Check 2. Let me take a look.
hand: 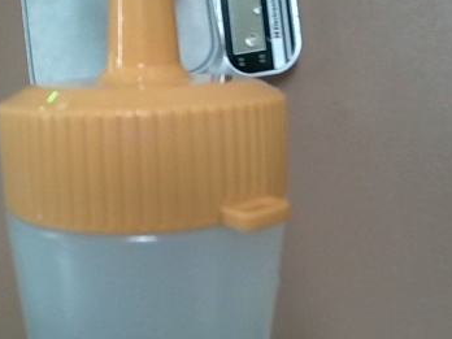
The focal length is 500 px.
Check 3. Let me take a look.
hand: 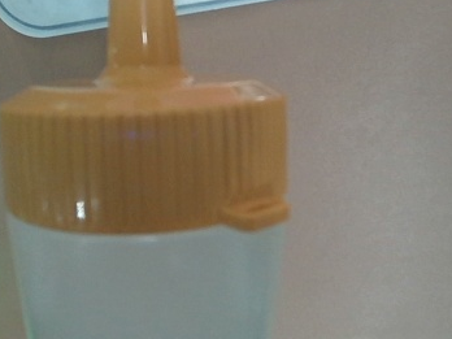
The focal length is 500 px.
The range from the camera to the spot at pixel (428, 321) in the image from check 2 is 13 inches.
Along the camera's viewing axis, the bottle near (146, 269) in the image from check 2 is 3 inches out.
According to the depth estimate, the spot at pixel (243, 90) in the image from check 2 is 3 inches from the camera.
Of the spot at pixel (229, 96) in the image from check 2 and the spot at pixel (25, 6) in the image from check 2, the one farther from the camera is the spot at pixel (25, 6) in the image from check 2.
